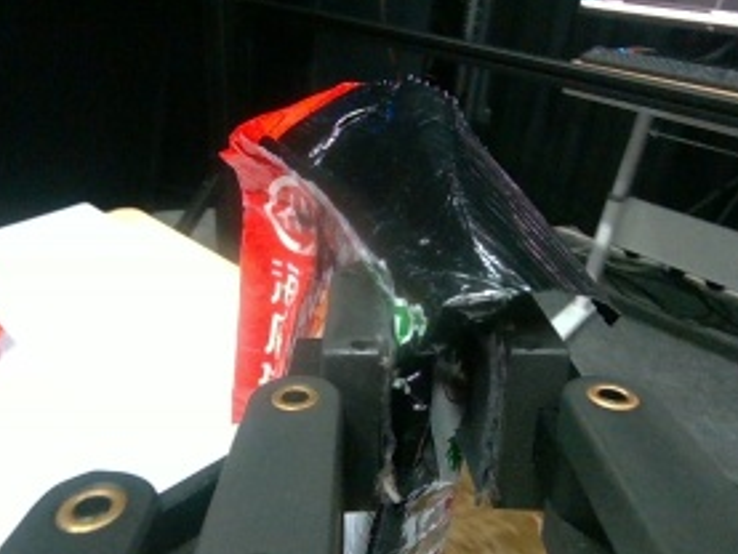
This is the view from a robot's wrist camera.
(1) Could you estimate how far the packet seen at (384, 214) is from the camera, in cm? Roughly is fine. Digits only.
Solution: 10
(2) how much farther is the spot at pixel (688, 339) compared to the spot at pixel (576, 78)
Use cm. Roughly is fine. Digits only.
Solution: 73
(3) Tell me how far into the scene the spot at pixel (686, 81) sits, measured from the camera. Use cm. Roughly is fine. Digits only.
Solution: 119
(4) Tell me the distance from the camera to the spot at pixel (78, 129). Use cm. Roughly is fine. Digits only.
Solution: 139
